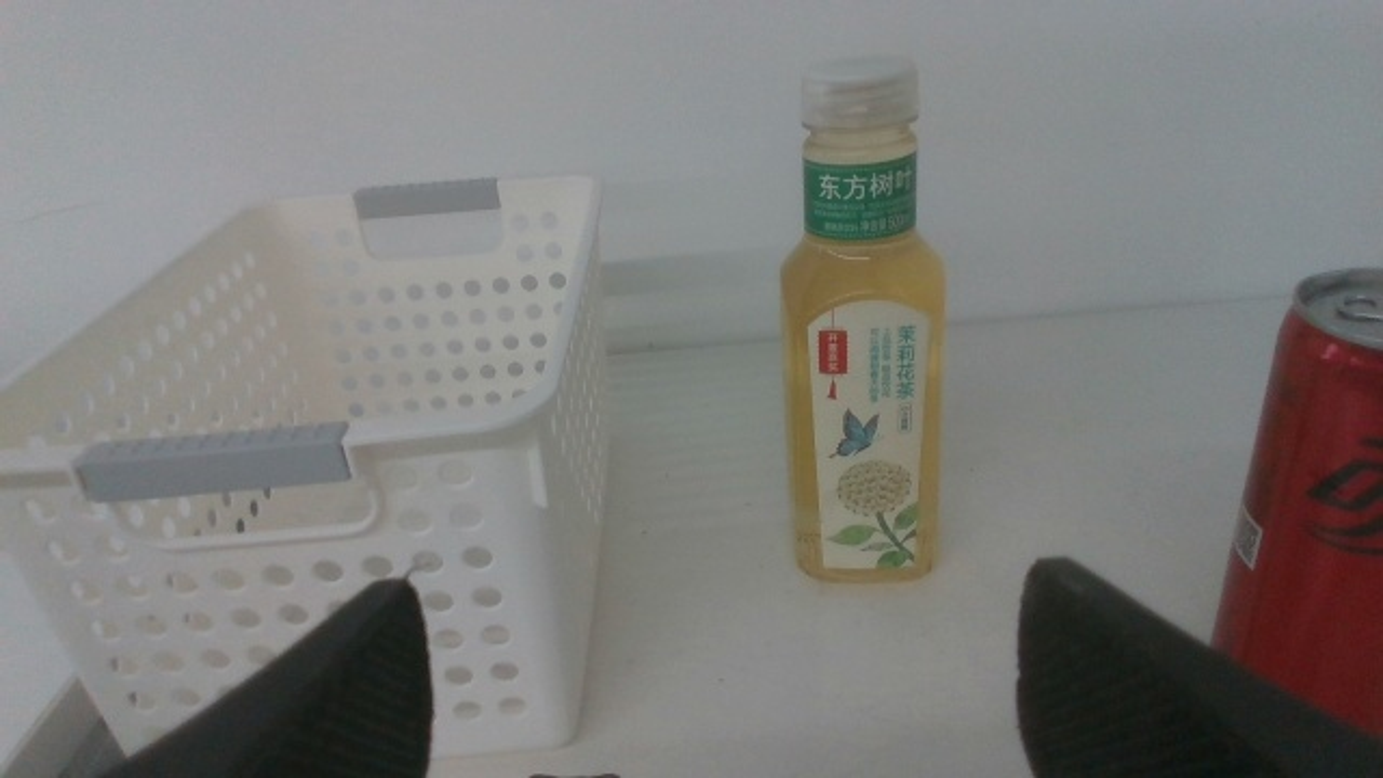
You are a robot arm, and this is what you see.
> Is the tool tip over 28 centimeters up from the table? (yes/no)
No.
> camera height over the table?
26.5 centimeters.
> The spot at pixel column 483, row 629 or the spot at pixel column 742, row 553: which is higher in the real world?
The spot at pixel column 483, row 629.
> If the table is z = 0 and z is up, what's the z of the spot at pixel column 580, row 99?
16.2 centimeters.
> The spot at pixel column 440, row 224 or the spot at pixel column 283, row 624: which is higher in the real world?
The spot at pixel column 440, row 224.
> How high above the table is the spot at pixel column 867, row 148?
18.2 centimeters.
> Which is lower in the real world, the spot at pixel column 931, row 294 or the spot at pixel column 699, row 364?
The spot at pixel column 699, row 364.
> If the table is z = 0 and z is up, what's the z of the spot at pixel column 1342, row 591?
7.4 centimeters.
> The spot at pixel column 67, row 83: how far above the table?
20.2 centimeters.
